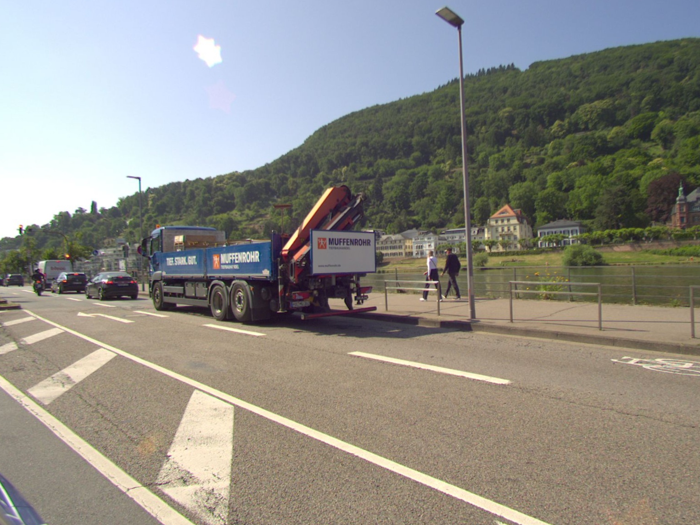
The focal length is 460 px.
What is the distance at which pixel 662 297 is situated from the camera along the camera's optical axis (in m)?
12.0

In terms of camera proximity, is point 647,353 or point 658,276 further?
point 658,276

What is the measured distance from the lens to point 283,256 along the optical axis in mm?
10529

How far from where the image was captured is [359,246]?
1100cm

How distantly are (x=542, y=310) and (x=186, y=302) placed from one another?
10.9m

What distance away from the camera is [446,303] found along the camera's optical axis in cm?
1504

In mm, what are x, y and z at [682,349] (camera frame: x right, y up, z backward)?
(5376, -1362, -7250)

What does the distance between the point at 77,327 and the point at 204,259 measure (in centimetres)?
365

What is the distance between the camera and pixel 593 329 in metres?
9.13

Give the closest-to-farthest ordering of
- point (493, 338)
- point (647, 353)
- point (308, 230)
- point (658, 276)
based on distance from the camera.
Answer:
point (647, 353) < point (493, 338) < point (308, 230) < point (658, 276)

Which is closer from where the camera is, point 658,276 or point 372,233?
point 372,233

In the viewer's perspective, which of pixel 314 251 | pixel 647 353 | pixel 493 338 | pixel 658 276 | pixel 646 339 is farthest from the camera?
pixel 658 276

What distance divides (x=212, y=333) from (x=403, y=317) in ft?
15.7

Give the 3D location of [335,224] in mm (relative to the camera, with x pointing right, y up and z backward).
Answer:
(-337, 891, -10902)

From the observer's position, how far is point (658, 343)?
7.54m

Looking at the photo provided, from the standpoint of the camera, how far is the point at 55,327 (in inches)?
496

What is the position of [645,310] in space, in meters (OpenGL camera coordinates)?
(7.38, -1.18, -11.24)

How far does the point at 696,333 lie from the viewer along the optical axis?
7785mm

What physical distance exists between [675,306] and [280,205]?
10.6 m

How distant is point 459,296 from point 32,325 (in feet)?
42.6

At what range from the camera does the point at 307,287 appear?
11.0 metres

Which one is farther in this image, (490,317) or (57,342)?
(490,317)

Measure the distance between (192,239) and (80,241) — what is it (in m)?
51.6
